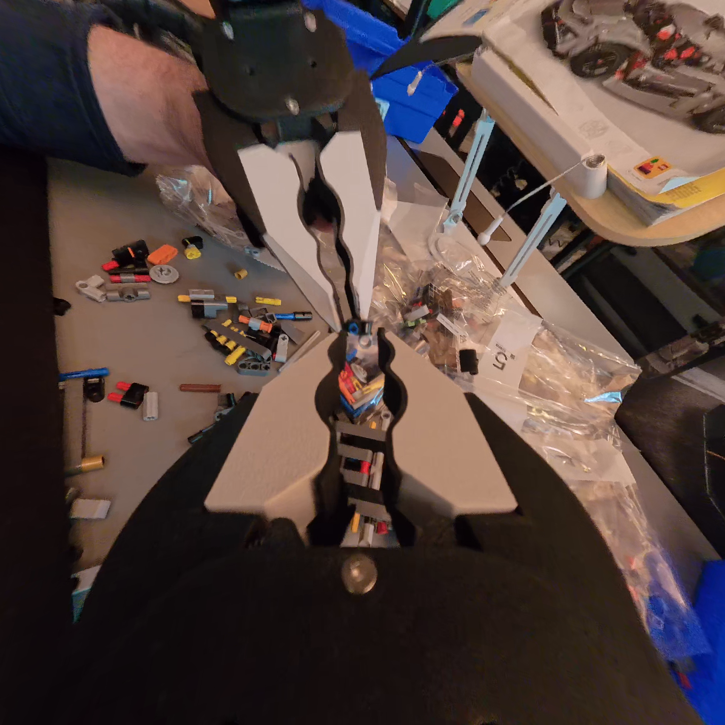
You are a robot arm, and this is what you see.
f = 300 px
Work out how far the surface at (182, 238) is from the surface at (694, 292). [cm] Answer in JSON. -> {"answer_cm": 133.5}
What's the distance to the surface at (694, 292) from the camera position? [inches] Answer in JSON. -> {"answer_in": 36.1}
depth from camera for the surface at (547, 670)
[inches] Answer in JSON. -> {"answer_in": 1.6}
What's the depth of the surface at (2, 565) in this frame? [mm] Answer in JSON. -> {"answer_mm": 119}
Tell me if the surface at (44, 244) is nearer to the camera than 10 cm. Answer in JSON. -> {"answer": false}
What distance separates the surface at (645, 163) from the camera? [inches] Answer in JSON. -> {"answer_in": 8.8}
